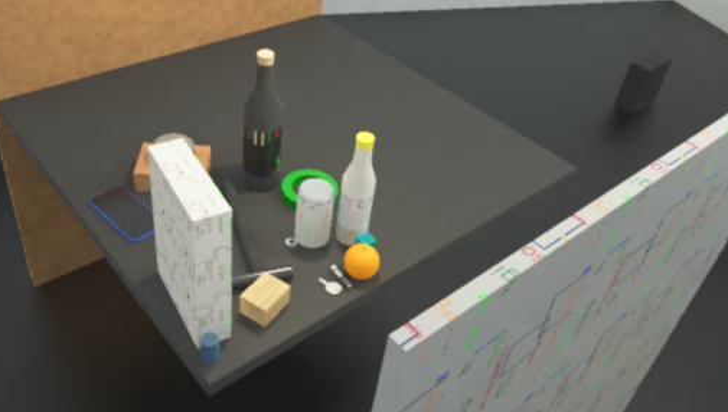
Tell me how far into the scene the bottle at (263,130) sits, measured from the camera. In meters, please.
1.27 metres
Tell me the distance from the viewpoint to the box at (192,239). In meters, please.
0.92 metres
Straight-line distance, the hammer at (248,245) to the phone at (124,213)? In meters, please.
0.26 metres
camera to the hammer at (248,245) distance pls
In meters, please.
1.22 metres
Distance from camera: which is greater, the phone at (124,213) or pixel (351,128)?
Pixel (351,128)
Kindly provide the distance between the box at (192,239) and the bottle at (263,130). In meters, please.
0.41 metres
If I'm looking through this camera, how far away is pixel (258,262)? In meters, please.
1.19 metres
Identify the one closer to the camera: pixel (502,247) or pixel (32,12).
Pixel (32,12)
